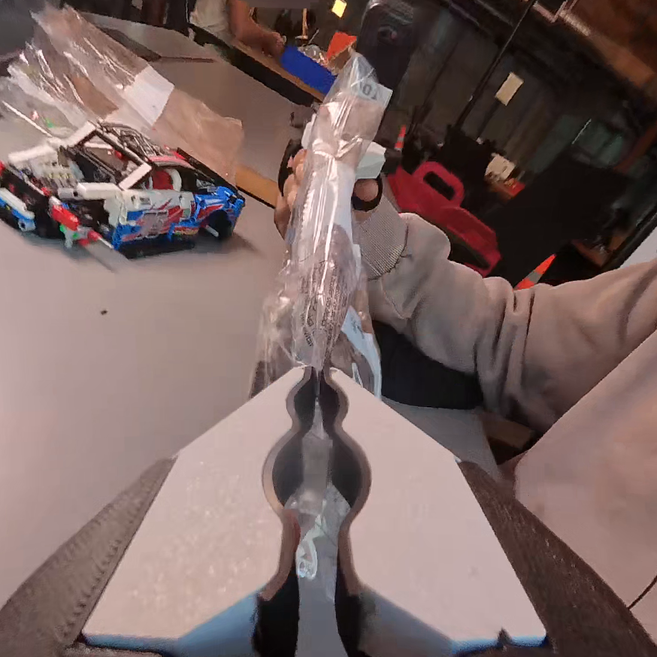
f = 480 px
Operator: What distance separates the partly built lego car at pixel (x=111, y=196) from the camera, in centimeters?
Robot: Roughly 42.2 cm.
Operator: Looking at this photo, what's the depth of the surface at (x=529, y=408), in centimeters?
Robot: I'd say 52.4 cm.
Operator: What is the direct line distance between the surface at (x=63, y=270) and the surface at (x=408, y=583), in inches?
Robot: roughly 15.1 in
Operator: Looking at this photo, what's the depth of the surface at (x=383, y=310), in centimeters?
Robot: 49.9 cm or so.
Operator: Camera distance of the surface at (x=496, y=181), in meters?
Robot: I'd say 5.094 m.
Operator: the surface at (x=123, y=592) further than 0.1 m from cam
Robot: no
